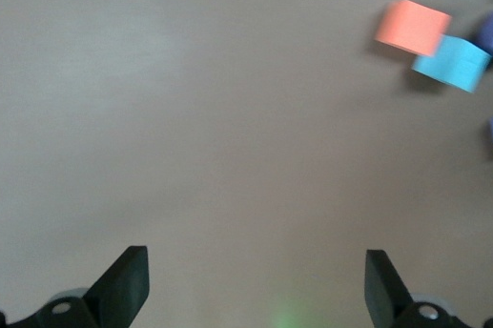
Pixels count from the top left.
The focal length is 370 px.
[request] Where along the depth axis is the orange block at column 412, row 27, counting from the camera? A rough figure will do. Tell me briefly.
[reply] Depth: 50 cm.
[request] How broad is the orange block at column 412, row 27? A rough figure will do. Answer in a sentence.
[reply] I'd put it at 6 cm.
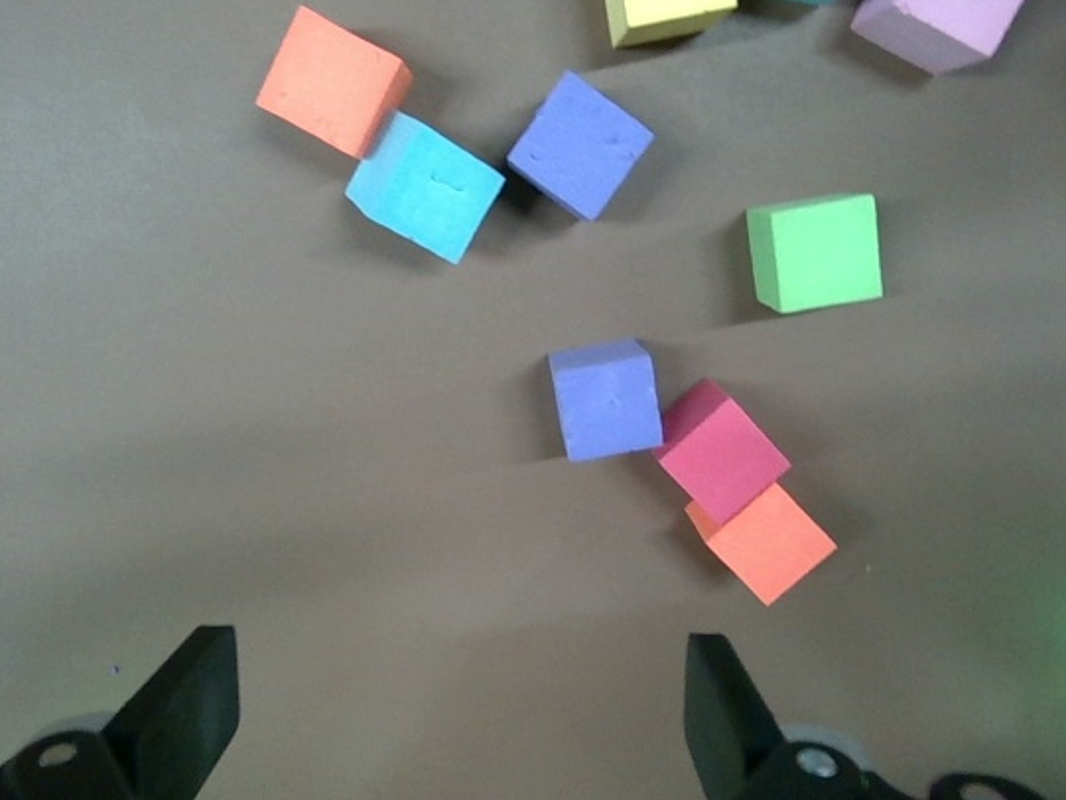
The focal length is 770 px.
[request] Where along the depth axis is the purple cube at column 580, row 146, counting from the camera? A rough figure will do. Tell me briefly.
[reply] Depth: 43 cm.
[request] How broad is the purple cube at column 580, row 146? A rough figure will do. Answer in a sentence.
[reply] I'd put it at 6 cm.
